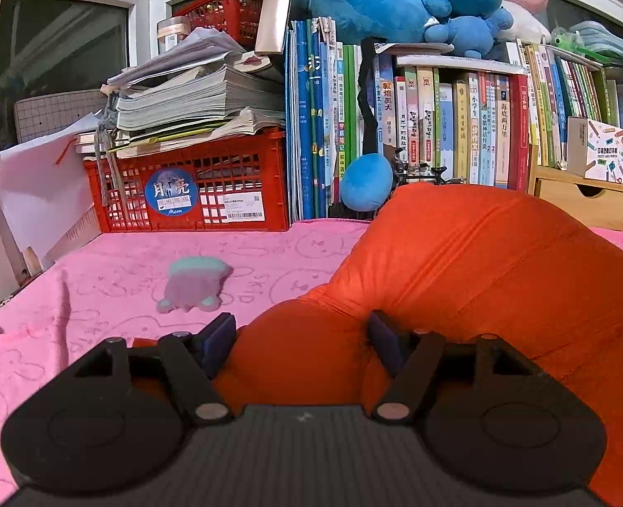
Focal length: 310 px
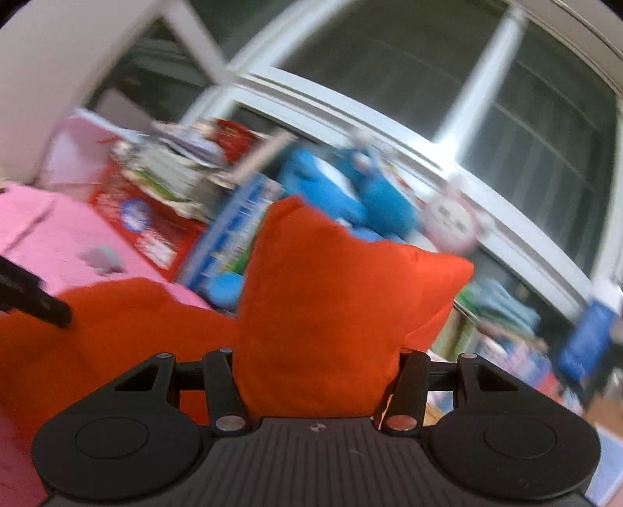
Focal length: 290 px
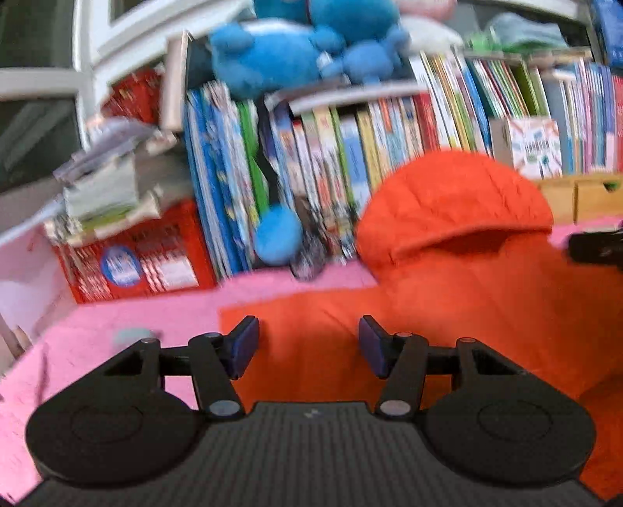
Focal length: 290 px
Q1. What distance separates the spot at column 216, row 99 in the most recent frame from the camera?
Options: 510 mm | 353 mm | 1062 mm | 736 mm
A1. 353 mm

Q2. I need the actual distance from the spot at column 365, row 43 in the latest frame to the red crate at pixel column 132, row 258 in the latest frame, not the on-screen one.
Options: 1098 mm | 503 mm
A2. 503 mm

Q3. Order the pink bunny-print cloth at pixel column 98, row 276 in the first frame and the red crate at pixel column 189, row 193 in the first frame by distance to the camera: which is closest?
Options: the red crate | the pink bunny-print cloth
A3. the pink bunny-print cloth

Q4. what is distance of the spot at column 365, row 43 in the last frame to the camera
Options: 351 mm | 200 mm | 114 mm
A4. 351 mm

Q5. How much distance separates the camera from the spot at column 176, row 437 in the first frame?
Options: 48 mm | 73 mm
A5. 48 mm

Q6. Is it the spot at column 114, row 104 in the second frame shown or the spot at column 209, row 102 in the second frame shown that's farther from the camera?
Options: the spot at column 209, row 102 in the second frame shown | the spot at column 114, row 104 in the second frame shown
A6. the spot at column 209, row 102 in the second frame shown

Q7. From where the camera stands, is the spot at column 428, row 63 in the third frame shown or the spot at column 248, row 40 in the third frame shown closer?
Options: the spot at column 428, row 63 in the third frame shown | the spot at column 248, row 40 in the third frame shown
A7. the spot at column 248, row 40 in the third frame shown

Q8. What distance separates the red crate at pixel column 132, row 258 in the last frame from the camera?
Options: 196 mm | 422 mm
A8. 422 mm

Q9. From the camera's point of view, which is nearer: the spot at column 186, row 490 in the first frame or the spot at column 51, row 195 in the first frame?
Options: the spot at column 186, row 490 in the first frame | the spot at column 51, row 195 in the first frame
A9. the spot at column 186, row 490 in the first frame

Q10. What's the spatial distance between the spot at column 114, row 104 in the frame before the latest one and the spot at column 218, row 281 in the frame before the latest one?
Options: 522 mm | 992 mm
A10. 522 mm

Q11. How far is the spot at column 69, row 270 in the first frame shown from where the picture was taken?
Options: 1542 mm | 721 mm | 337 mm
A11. 337 mm

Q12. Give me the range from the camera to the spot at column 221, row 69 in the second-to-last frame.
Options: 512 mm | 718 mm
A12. 718 mm

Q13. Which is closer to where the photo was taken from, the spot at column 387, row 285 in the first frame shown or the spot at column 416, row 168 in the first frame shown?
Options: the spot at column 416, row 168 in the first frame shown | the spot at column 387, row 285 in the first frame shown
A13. the spot at column 387, row 285 in the first frame shown

